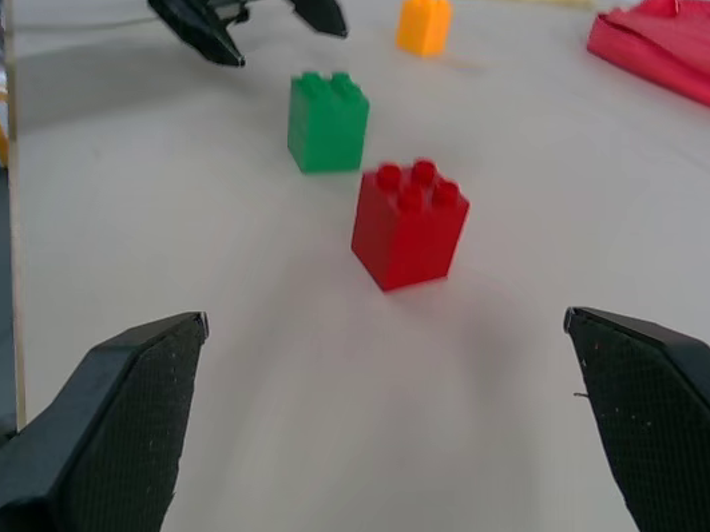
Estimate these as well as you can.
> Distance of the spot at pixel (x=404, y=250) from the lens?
roughly 7.7 inches
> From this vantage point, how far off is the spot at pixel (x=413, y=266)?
roughly 8.0 inches
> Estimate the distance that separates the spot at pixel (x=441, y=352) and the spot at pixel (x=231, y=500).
roughly 3.4 inches
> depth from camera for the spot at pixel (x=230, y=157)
roughly 10.7 inches
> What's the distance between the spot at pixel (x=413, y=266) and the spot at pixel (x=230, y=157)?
roughly 4.8 inches
